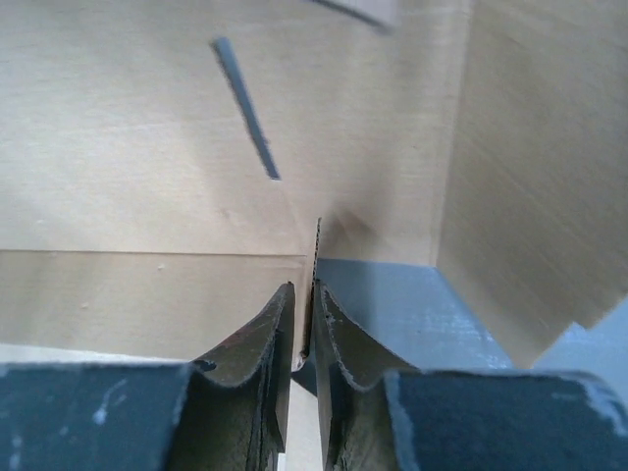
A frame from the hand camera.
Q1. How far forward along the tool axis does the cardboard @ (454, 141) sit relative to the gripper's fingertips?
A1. 2.8 centimetres more.

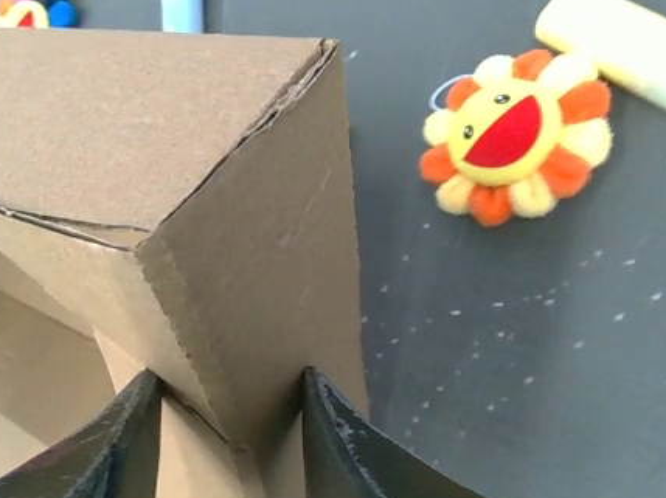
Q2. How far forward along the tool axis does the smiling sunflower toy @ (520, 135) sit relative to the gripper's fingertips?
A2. 10.1 centimetres more.

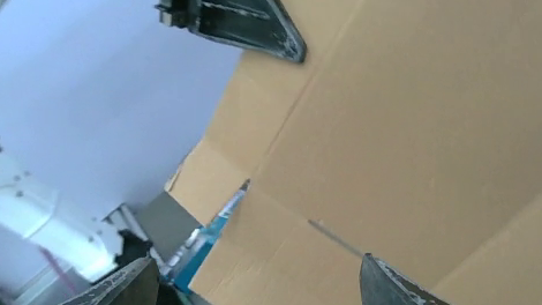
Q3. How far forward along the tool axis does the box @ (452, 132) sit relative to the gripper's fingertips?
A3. 15.1 centimetres more.

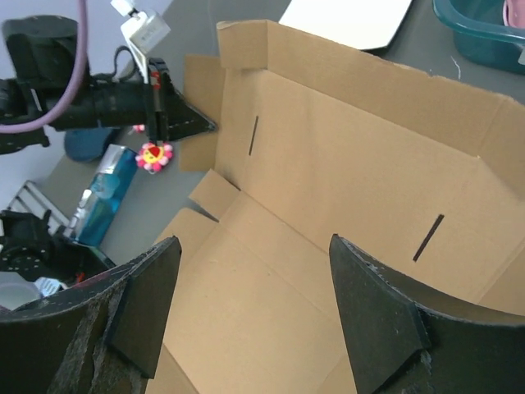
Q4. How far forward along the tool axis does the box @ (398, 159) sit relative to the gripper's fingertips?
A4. 14.7 centimetres more.

